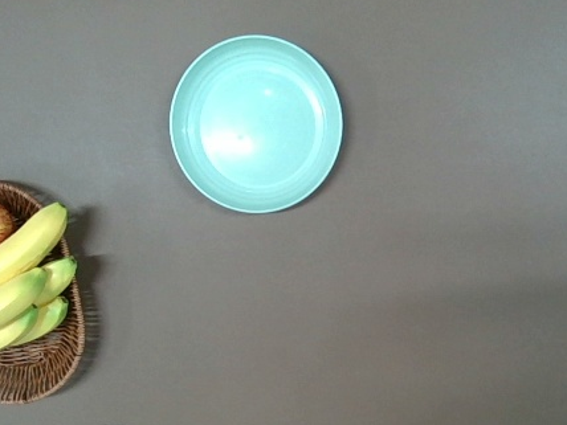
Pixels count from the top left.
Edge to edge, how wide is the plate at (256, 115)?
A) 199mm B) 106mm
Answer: A
